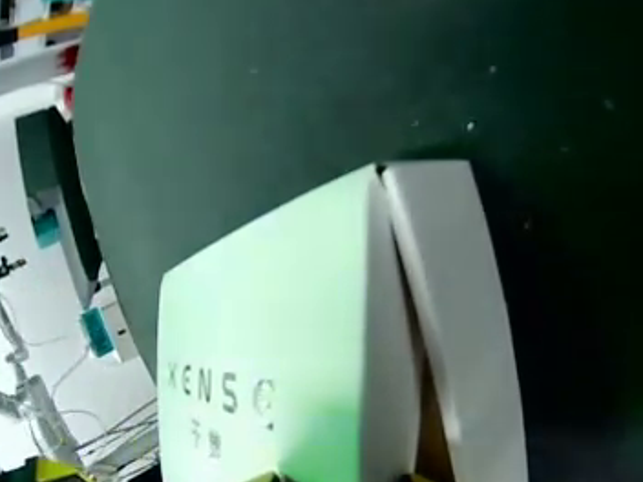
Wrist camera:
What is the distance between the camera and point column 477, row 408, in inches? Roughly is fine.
Looks like 4 inches.
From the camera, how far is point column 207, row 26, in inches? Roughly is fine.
About 8 inches.
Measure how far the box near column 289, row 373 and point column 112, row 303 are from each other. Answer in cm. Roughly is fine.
About 282 centimeters, straight-line.
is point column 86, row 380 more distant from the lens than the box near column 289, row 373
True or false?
True.
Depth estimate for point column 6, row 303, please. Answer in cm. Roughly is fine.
218 centimeters or so.
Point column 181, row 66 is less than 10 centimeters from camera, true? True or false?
False.
